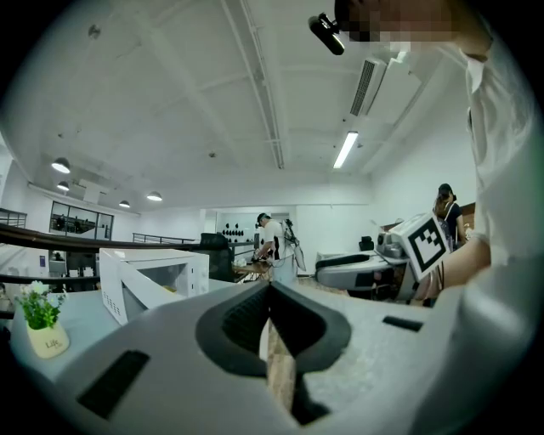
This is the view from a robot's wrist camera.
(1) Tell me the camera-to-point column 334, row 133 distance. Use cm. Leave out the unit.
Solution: 250
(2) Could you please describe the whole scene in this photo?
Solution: This is a wide-angle, fisheye view of a bright indoor room with white walls and a white ceiling, seen from just behind a gripper. A potted plant with white flowers and a white box-like object are on the left, while someone in a light top is close by on the right, near a black-and-white square marker. More people and some equipment are visible further back.
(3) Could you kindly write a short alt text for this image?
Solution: Fisheye view from a gripper's camera in a bright white room with people, equipment and a small potted plant.
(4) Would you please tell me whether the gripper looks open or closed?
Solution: I can't tell for certain, because the dark jaws at the bottom form a V shape and it's unclear whether their tips are touching.
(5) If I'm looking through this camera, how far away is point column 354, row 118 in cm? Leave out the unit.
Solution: 175
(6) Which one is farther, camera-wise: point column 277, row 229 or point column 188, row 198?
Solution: point column 188, row 198
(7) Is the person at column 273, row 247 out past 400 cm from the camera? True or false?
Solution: false
